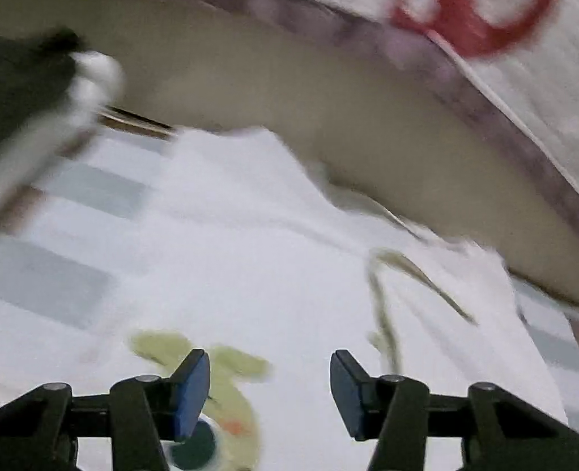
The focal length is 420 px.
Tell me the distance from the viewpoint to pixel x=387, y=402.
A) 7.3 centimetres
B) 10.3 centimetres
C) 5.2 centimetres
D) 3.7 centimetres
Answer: B) 10.3 centimetres
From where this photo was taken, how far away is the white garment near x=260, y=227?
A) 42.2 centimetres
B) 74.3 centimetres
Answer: A) 42.2 centimetres
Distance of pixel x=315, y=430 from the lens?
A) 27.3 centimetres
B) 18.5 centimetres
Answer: A) 27.3 centimetres
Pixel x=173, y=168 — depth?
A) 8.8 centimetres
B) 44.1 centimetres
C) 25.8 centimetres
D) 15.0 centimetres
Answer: B) 44.1 centimetres
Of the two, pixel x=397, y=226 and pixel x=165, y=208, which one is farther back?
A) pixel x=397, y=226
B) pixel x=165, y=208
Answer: A) pixel x=397, y=226
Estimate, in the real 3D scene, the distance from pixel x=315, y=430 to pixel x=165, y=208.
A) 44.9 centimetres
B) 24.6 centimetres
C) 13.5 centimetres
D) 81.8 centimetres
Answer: B) 24.6 centimetres
